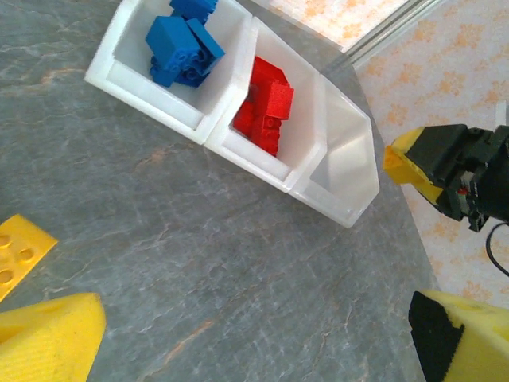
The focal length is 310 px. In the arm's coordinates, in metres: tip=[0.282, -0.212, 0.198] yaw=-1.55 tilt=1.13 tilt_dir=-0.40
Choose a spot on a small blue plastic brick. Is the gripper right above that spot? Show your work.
Small blue plastic brick: pixel (211, 52)
Where the gripper would land: (83, 343)
Offset right in the picture ≈ 0.038 m
Offset up in the picture ≈ 0.271 m
Picture right, in the arm's axes = (cos(yaw), sin(yaw)) = (cos(-1.55), sin(-1.55)) = (0.021, -1.000)
Picture up, in the arm's axes = (-sin(yaw), cos(yaw)) = (1.000, 0.021)
Move = offset right · picture right + offset up · picture up = 0.038 · (0.021, -1.000) + 0.271 · (1.000, 0.021) = (0.272, -0.032) m
New position = tip + move = (0.282, -0.212) + (0.272, -0.032) = (0.554, -0.244) m
Length of the move = √(0.272² + (-0.032)²) = 0.274 m
Lined up (within 0.02 m)? 0.274 ≥ 0.02, so no
